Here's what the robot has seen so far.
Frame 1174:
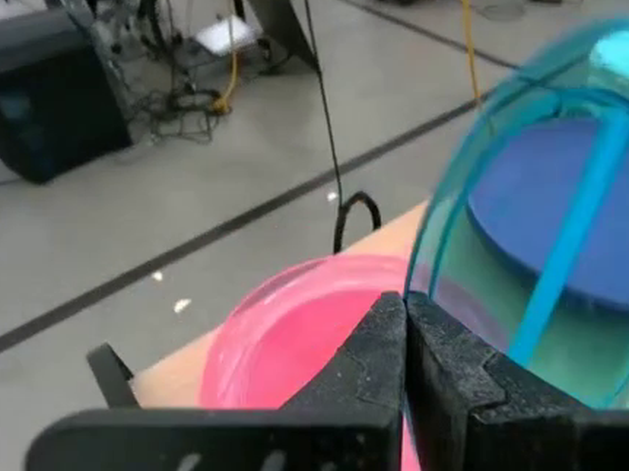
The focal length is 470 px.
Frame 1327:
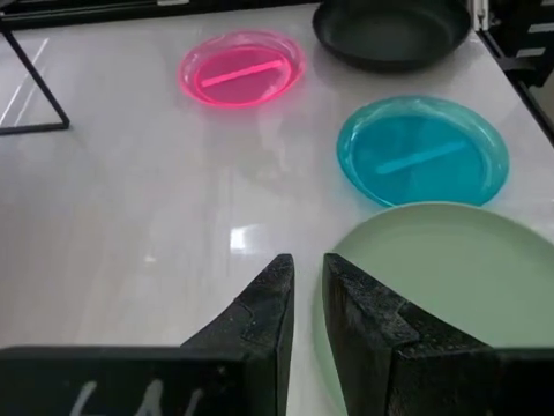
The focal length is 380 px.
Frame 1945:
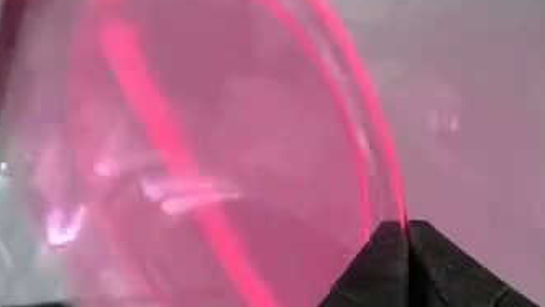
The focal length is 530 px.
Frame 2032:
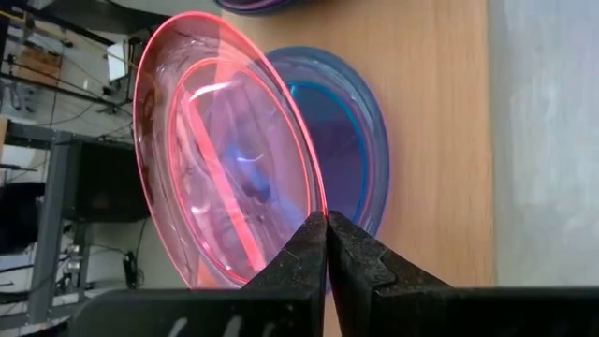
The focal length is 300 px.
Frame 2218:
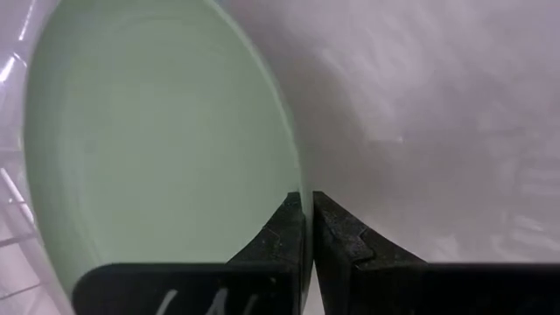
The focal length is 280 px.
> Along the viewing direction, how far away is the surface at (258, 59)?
Around 0.14 meters
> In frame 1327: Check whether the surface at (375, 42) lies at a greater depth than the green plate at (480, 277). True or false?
True
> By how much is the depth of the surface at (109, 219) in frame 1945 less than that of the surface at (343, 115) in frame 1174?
2.16 meters
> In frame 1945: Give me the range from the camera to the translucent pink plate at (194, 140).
Around 0.18 meters
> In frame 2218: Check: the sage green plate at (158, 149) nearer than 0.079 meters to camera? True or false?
False
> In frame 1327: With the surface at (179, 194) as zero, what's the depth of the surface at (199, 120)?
Around 0.06 meters
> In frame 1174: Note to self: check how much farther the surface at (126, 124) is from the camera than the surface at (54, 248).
Around 0.36 meters
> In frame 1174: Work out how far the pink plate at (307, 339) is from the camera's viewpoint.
Around 0.27 meters
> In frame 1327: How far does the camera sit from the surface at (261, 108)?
Around 0.43 meters
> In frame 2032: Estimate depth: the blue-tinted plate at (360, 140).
Around 0.16 meters
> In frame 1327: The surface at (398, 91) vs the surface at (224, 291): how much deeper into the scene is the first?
Around 0.13 meters
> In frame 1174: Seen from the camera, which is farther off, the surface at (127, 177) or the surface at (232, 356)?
The surface at (127, 177)
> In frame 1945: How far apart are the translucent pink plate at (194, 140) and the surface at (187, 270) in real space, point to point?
Around 0.04 meters
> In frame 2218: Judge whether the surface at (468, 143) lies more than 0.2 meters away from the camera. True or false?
False
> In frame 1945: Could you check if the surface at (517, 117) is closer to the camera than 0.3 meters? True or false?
True
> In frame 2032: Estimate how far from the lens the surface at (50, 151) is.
Around 1.93 meters
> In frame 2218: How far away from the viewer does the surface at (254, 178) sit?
Around 0.14 meters
